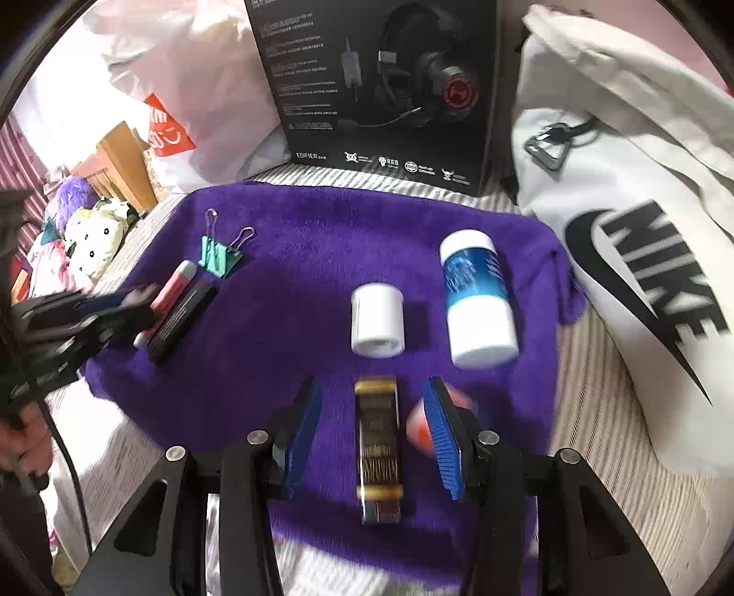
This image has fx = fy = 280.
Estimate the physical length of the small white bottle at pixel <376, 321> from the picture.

4 centimetres

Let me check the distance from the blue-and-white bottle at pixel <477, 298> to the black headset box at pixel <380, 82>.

18 centimetres

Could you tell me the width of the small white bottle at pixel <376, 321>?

3 centimetres

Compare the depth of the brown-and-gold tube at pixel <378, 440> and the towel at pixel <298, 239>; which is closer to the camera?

the brown-and-gold tube

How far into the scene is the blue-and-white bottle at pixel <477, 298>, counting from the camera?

14 centimetres

